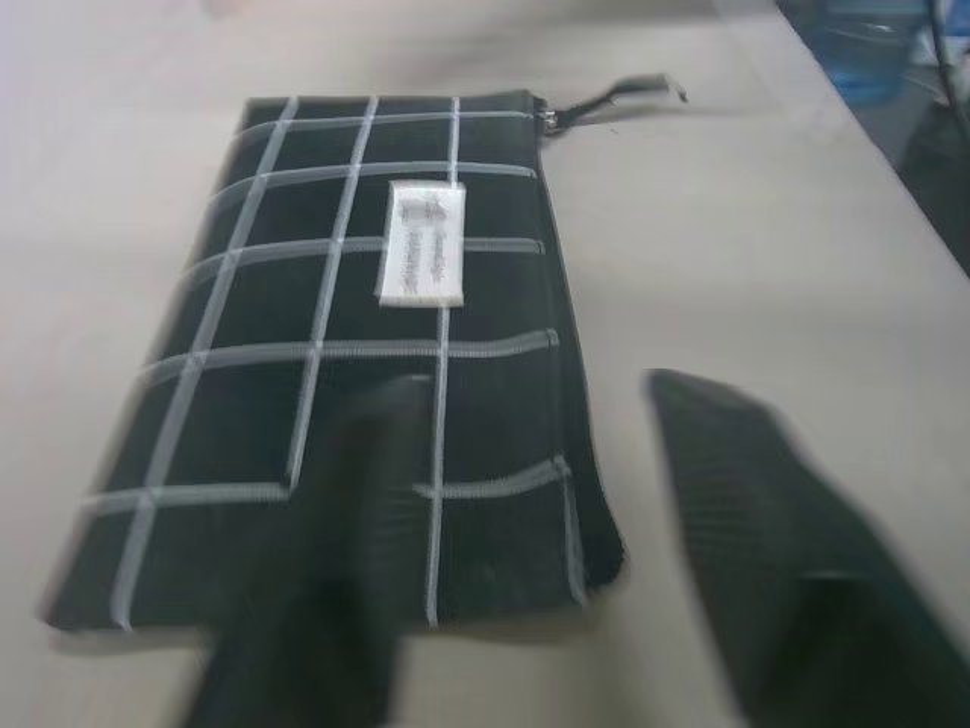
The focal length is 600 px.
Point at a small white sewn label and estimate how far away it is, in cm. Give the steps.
Position in the image: (420, 263)
Endpoints: (385, 243), (462, 245)
Apparent span = √((462 − 385)² + (245 − 243)²) = 77 px
Actual span ≈ 2.2 cm
Depth = focal length × actual span ÷ apparent span = 600 × 2.2 ÷ 77 = 17.1 cm
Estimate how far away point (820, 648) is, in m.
0.065
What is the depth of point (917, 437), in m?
0.150
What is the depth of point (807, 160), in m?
0.238
